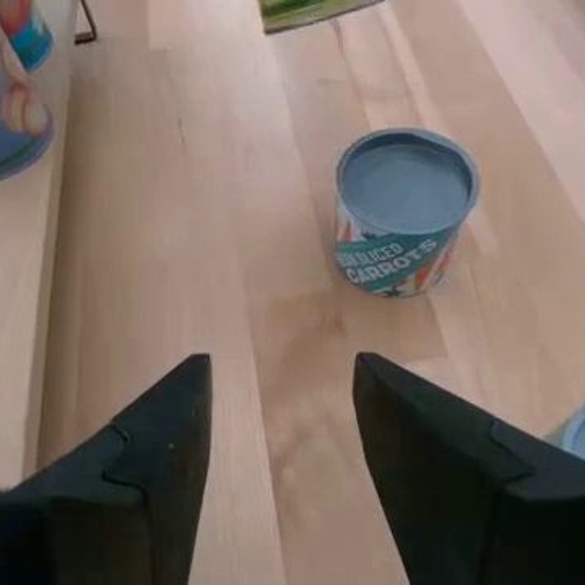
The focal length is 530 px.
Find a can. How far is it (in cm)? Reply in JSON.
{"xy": [407, 171], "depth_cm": 25.5}
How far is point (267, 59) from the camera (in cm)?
38.9
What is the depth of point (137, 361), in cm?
27.8
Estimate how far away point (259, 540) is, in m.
0.228
